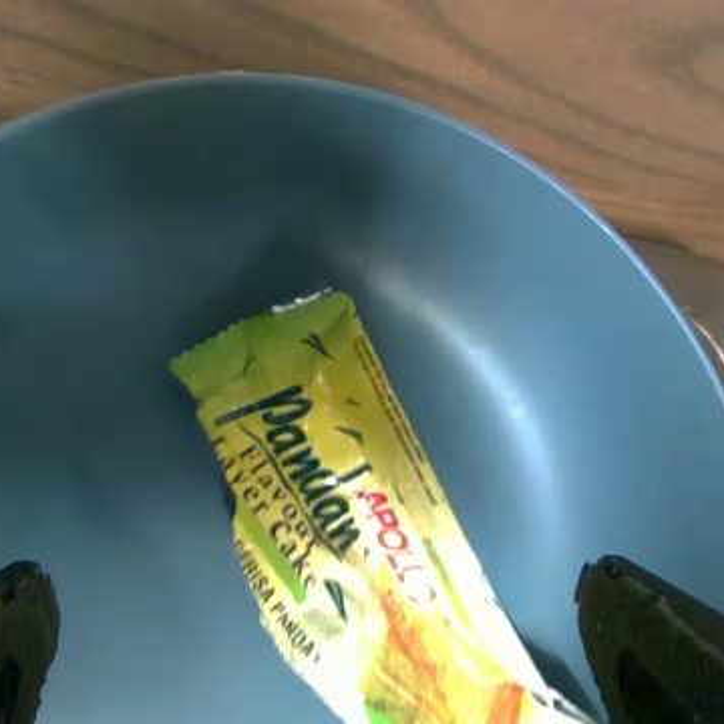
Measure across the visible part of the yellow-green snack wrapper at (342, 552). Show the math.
Real size ≈ 4.7 cm
Endpoints: (256, 597), (445, 499)
Size in pixels = √((445 - 256)² + (597 - 499)²) = 213 px
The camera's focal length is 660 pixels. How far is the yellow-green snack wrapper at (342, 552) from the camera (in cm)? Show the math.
Distance = focal length × real size / size in pixels = 660 × 4.7 / 213 = 14.6 cm
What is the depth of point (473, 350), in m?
0.169
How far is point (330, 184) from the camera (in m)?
0.146
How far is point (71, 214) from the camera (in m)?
0.123
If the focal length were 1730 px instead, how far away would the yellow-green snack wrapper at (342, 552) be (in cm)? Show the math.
Distance = focal length × real size / size in pixels = 1730 × 4.7 / 213 = 38.2 cm
